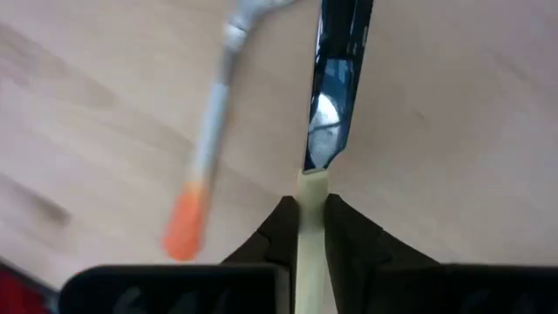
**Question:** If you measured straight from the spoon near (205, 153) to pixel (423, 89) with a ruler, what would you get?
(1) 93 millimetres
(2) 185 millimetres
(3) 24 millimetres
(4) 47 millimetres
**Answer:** 1

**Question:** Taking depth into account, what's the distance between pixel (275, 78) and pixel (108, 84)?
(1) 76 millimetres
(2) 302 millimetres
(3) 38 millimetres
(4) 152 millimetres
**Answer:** 1

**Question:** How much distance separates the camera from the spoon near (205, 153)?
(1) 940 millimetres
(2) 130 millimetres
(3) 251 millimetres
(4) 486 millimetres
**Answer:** 2

